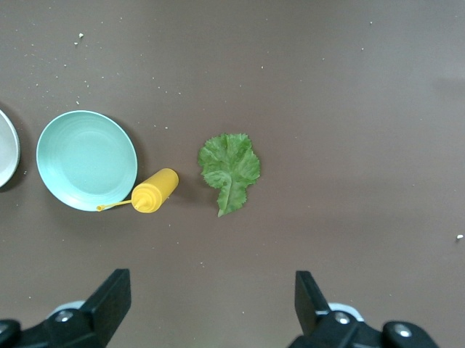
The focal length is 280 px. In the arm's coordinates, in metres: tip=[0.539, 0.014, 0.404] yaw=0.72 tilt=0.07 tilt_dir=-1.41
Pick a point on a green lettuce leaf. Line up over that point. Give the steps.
Green lettuce leaf: at (228, 161)
Spot straight below the gripper: (234, 171)
Error right in the image ≈ -0.011 m
Error up in the image ≈ 0.020 m
Image right, in the arm's axes = (cos(yaw), sin(yaw)) = (cos(0.72), sin(0.72)) = (0.752, 0.659)
Image up, in the arm's axes = (-sin(yaw), cos(yaw)) = (-0.659, 0.752)
Move = error right * image right + error up * image up = -0.011 * (0.752, 0.659) + 0.020 * (-0.659, 0.752) = (-0.021, 0.008) m
New position = tip + move = (0.539, 0.014) + (-0.021, 0.008) = (0.518, 0.022) m
Distance to move = sqrt((-0.021)^2 + 0.008^2) = 0.022 m
Lined up already (within 0.02 m)? 0.022 >= 0.02, so no
